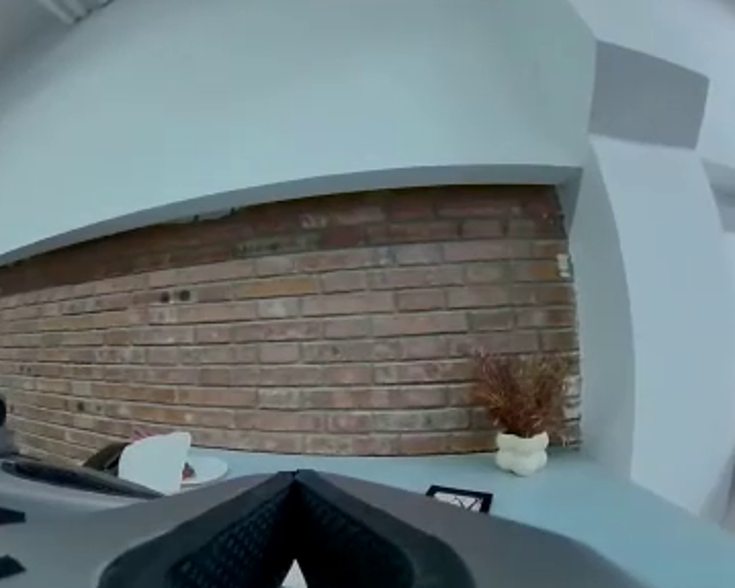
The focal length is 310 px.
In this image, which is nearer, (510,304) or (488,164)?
(488,164)

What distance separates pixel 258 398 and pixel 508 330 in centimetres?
66.2

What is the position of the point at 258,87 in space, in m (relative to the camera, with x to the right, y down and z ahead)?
(-0.274, -0.585, 0.747)

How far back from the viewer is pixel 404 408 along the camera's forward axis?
73.8 centimetres

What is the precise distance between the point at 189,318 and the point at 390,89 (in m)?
0.825

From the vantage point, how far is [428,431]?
728 mm

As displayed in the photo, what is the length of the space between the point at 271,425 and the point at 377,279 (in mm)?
468

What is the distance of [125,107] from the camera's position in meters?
0.758

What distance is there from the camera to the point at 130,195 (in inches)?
27.55

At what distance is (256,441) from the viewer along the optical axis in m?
0.721

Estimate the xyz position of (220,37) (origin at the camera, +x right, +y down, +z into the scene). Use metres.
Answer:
(-0.433, -0.863, 0.792)

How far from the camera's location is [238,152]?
0.711 metres

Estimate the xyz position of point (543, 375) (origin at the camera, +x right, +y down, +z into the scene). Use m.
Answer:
(0.356, 0.155, 0.588)

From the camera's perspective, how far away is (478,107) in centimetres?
72.8

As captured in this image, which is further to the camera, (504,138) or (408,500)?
(504,138)

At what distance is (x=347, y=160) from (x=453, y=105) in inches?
12.20

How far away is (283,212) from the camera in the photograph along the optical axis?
824 millimetres

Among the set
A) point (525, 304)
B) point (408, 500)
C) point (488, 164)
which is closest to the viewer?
point (408, 500)

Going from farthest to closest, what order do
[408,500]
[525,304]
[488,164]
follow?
1. [525,304]
2. [488,164]
3. [408,500]

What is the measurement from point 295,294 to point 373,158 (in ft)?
1.257

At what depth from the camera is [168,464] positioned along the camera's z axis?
0.500m

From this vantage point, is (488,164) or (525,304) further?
(525,304)

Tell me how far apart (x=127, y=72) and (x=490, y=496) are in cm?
160.6
